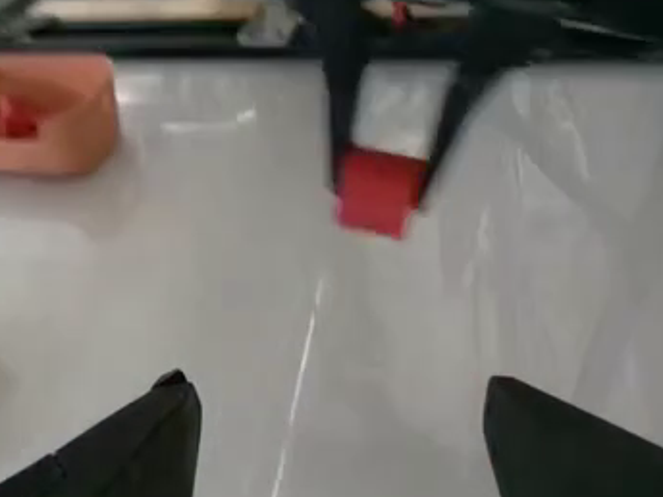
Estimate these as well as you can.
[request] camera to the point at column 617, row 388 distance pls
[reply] The point at column 617, row 388 has a depth from the camera of 0.333 m.
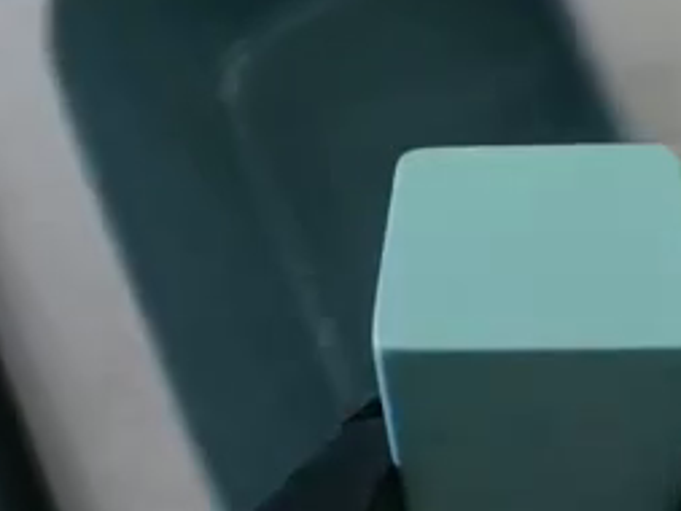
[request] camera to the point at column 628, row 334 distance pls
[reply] The point at column 628, row 334 has a depth from the camera of 0.071 m.
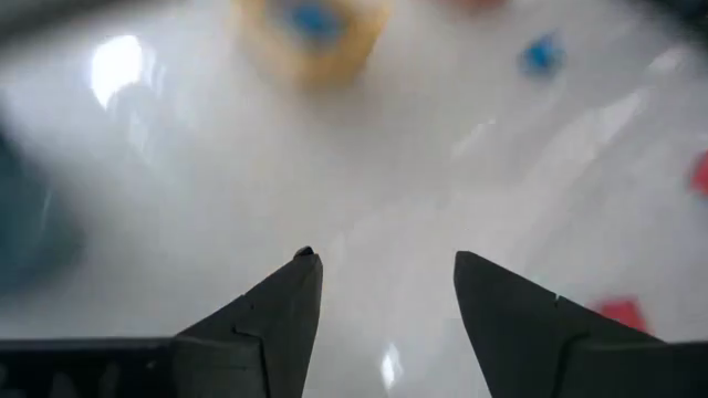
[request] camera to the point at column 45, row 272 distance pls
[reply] The point at column 45, row 272 has a depth from the camera of 0.244 m.
